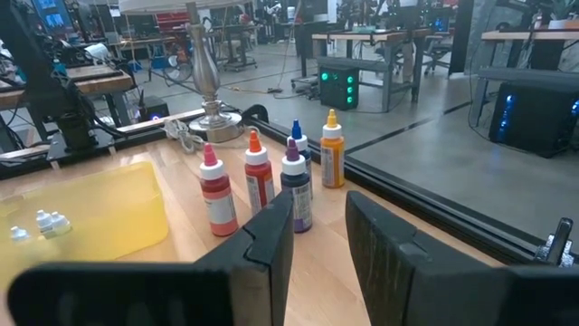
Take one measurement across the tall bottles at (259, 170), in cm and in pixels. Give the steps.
Actual size ≈ 3.3 cm
Opposite edges: (245, 173), (271, 169)
Apparent size = √((271 − 245)² + (173 − 169)²) = 26 px
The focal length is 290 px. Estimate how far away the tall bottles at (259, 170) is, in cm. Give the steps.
Depth = focal length × actual size / apparent size = 290 × 3.3 / 26 = 36.8 cm
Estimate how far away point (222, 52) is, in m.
5.112
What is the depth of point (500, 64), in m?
3.353
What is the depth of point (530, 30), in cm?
236.1
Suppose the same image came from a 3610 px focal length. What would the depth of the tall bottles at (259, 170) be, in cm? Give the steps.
Depth = focal length × actual size / apparent size = 3610 × 3.3 / 26 = 458.2 cm
